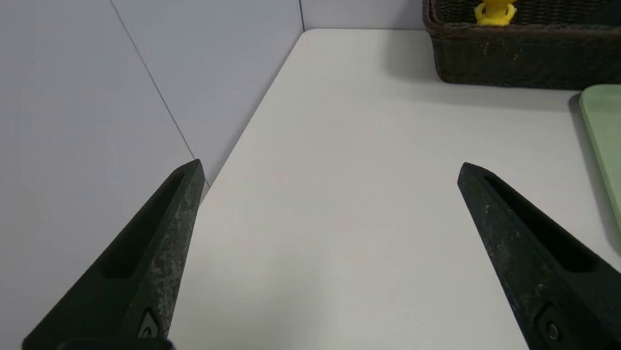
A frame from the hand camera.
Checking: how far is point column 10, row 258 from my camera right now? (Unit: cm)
22.6

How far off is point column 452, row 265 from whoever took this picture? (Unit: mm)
318

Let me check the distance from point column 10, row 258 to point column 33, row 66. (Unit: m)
0.130

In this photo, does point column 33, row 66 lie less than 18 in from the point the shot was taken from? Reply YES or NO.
YES.

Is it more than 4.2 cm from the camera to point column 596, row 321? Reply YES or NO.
YES.

